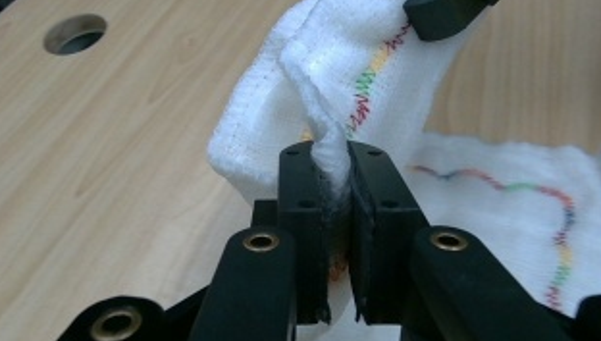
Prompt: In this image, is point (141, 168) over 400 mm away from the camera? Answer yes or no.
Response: No

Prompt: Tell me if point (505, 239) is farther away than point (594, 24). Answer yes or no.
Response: No

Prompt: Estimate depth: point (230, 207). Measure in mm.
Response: 222

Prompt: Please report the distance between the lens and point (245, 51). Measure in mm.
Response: 296

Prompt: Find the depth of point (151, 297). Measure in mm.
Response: 196

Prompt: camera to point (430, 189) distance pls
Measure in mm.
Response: 217

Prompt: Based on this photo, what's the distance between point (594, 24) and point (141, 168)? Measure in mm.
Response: 310

